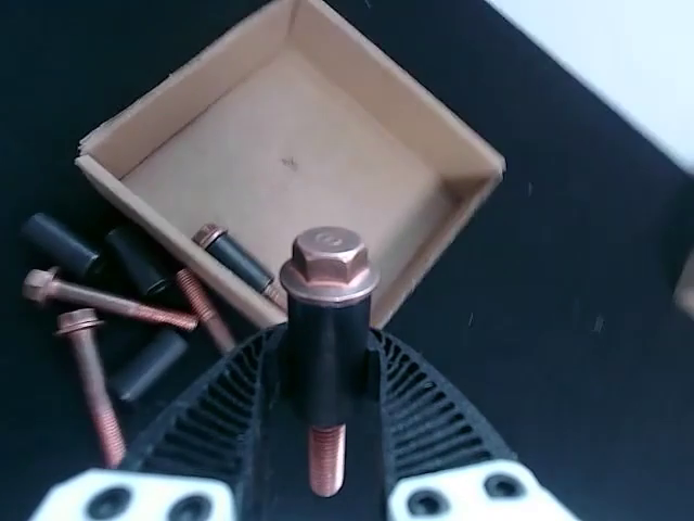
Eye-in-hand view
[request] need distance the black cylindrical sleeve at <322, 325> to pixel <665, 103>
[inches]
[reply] It comes to 15 in.
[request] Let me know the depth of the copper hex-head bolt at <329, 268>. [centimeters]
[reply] 11 cm from the camera.
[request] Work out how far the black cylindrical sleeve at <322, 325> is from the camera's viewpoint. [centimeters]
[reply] Depth: 11 cm.
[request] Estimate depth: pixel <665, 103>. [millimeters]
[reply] Depth: 377 mm.
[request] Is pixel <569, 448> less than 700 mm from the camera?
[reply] yes
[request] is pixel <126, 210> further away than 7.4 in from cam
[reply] yes
